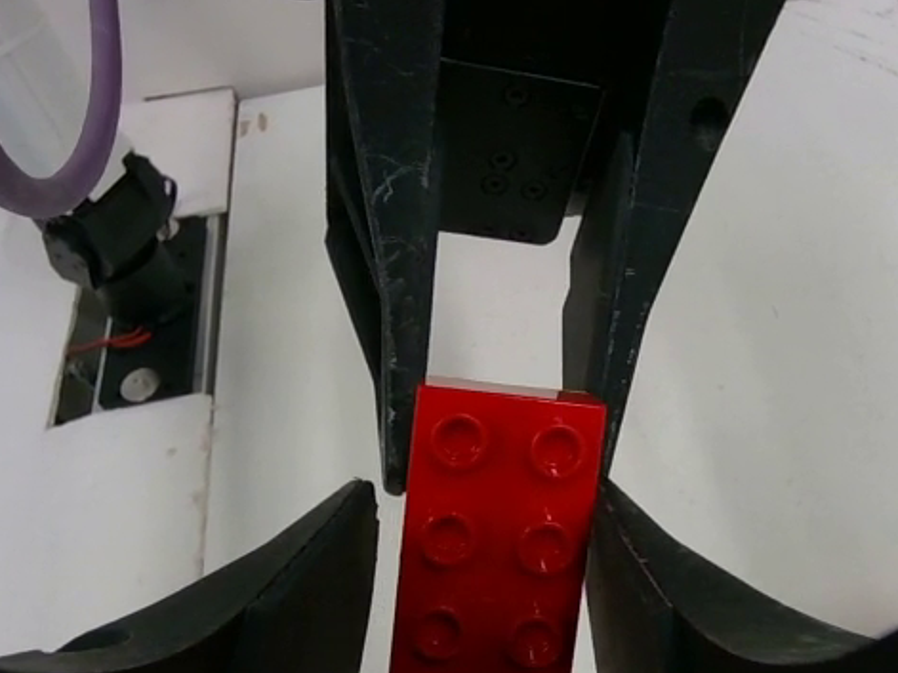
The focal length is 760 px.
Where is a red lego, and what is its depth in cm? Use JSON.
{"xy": [504, 464], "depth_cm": 12.5}
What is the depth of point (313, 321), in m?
0.59
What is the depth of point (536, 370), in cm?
54.7
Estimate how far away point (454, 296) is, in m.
0.59
